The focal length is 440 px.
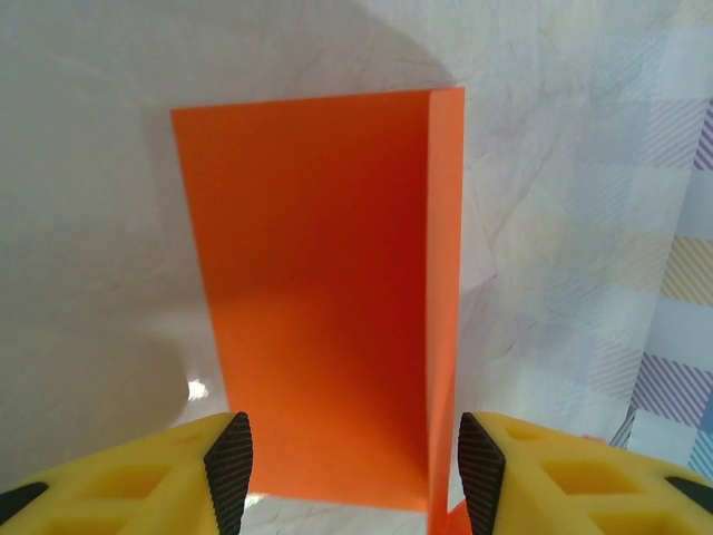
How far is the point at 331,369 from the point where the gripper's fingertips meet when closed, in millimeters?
14

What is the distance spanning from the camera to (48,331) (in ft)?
0.244

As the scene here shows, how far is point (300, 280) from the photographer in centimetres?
8.8

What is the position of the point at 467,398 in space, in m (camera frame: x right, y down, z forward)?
(0.055, 0.060, 0.203)

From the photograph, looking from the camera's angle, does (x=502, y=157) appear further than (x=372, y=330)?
Yes

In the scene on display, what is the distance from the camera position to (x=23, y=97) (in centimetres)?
6.5

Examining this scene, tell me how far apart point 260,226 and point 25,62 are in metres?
0.043

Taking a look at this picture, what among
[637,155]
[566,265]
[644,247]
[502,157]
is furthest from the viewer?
[644,247]

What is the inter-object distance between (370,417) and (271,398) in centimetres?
2.3

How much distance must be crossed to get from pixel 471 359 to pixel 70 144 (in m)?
0.173

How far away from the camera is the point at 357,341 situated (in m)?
0.090

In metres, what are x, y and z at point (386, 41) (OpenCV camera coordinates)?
(0.009, -0.060, 0.115)

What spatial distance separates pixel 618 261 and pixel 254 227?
0.363m

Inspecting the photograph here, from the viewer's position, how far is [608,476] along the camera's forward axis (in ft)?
0.215

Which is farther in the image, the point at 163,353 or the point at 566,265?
the point at 566,265

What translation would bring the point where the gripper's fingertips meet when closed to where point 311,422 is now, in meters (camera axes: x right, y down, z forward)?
(-0.010, 0.000, 0.008)

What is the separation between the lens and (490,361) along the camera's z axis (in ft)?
0.699

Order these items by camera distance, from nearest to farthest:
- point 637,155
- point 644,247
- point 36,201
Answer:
1. point 36,201
2. point 637,155
3. point 644,247

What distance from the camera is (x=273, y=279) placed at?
89 millimetres

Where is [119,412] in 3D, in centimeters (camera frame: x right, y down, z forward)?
(-4.6, 2.9, 8.6)

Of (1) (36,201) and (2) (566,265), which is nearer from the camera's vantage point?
(1) (36,201)

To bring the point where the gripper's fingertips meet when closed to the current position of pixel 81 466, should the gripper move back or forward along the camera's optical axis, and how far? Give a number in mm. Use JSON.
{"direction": "back", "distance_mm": 26}

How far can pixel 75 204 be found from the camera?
0.073 metres

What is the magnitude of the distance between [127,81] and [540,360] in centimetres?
26.5

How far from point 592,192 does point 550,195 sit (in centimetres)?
6.6

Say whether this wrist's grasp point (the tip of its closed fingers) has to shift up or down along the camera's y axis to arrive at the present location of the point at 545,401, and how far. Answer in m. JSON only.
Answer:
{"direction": "down", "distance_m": 0.056}

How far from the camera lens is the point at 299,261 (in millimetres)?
87
